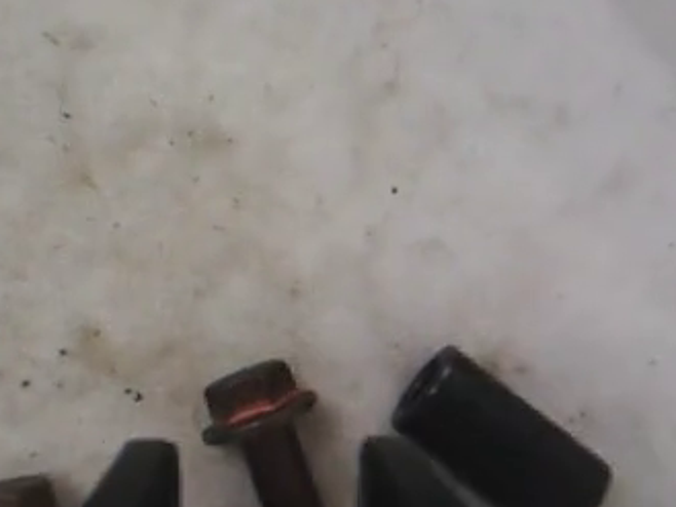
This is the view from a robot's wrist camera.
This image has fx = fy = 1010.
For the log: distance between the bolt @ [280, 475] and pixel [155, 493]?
0.071 m
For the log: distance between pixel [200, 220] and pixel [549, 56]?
0.074 m
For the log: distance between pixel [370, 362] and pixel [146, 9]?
0.078 m
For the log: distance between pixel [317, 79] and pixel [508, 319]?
0.057 m
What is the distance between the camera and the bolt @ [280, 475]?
0.169 m
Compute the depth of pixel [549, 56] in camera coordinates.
0.195 m
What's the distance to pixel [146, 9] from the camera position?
0.187 m
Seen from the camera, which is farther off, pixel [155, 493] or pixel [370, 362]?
pixel [370, 362]
